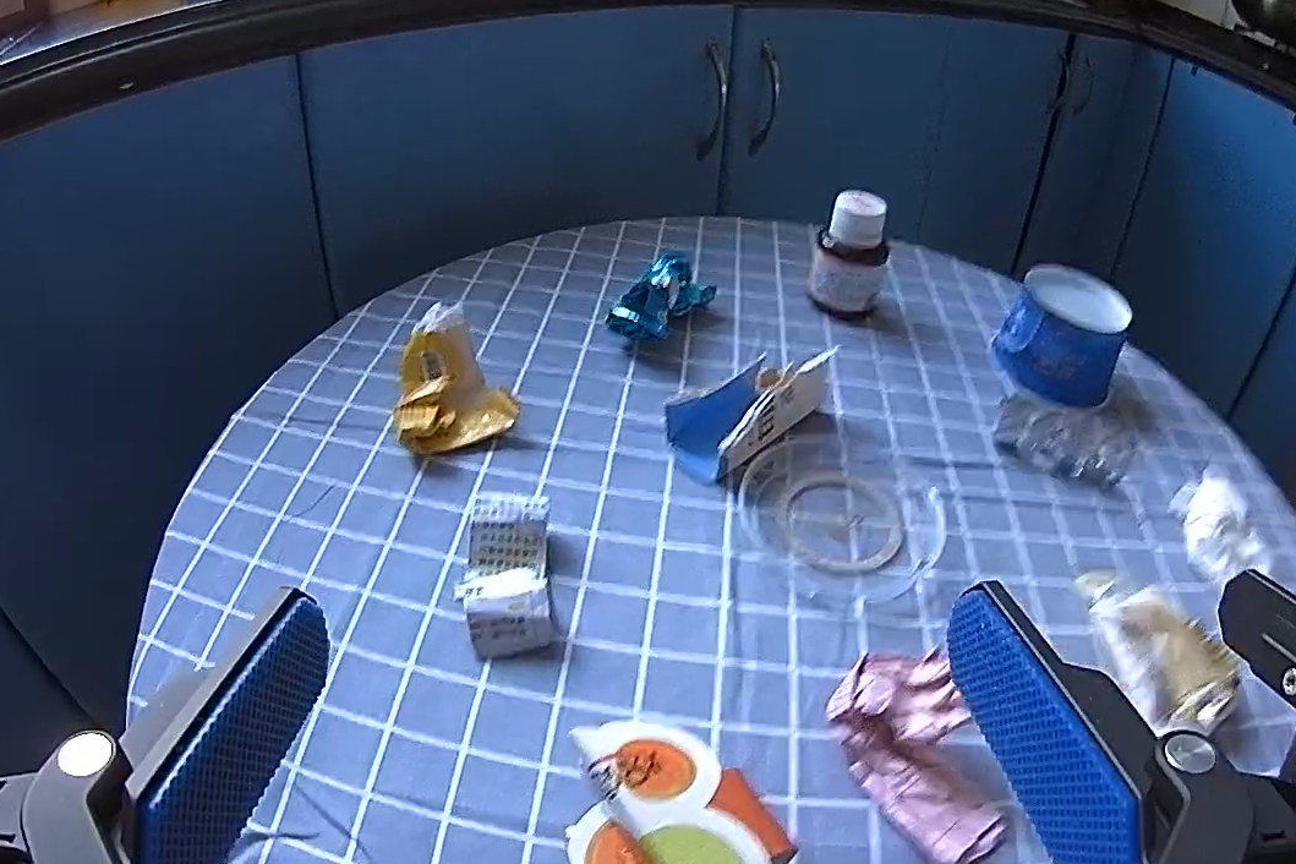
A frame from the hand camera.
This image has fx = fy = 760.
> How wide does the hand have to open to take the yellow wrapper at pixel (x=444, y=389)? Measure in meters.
0.050 meters
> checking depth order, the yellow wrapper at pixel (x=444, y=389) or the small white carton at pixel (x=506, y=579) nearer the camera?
the small white carton
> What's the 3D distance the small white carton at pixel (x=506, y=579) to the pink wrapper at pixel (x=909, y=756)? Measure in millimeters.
155 millimeters
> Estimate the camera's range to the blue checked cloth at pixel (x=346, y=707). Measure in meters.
0.231 meters
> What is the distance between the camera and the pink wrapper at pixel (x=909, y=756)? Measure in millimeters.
218 millimeters
